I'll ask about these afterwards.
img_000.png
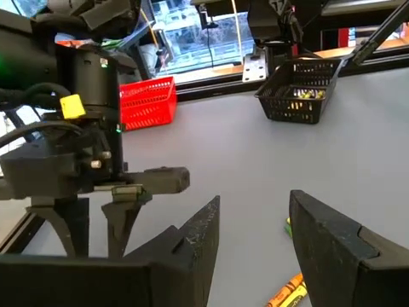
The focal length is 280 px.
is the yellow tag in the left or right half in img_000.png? left
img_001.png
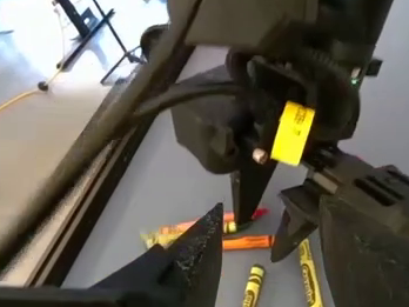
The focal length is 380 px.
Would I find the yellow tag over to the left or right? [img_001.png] right
